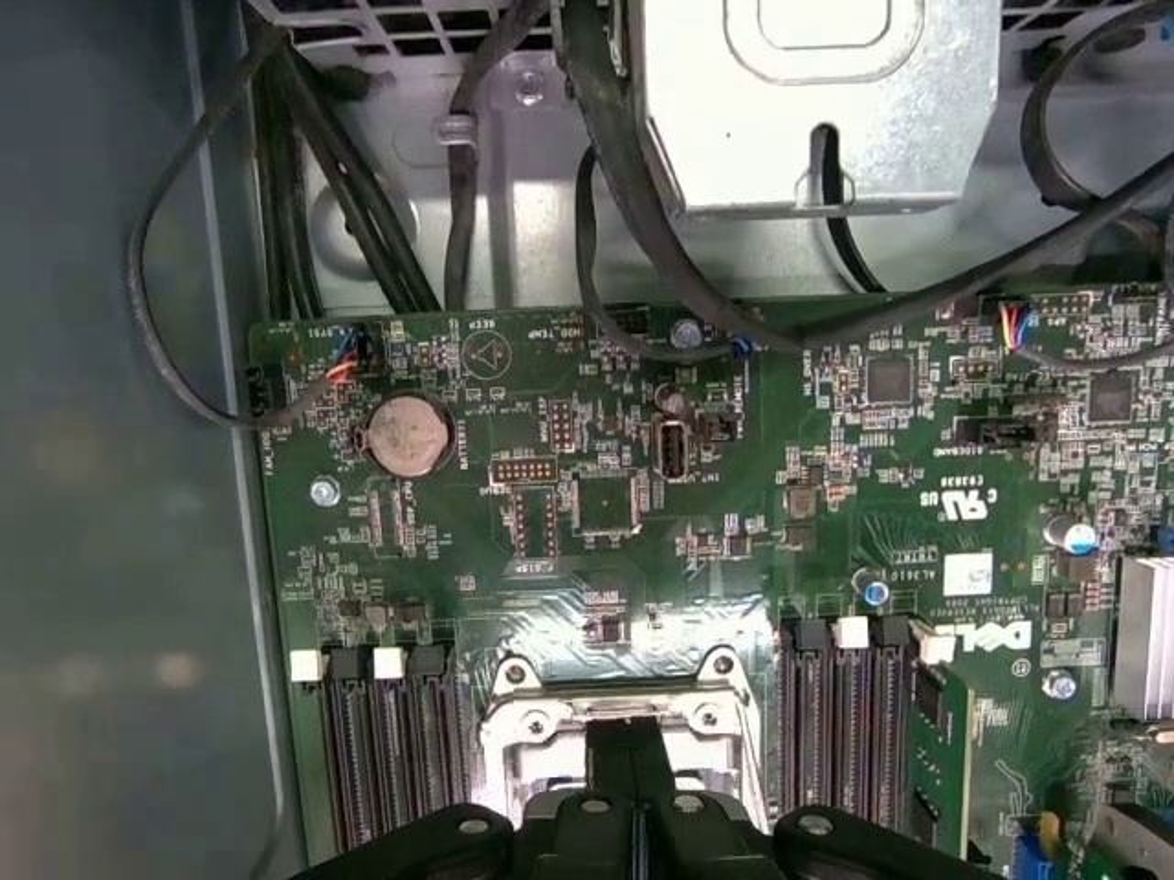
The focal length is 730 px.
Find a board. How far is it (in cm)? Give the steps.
Location: (620, 514)
Endpoints: (276, 585), (1114, 585)
Size in the image = 1114 − 276 = 838 px
True size ≈ 22.5 cm
Depth = focal length × true size / size in the image = 730 × 22.5 / 838 = 19.6 cm
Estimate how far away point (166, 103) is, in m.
0.154
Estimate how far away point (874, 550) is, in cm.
19.2
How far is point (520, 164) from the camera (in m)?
0.190
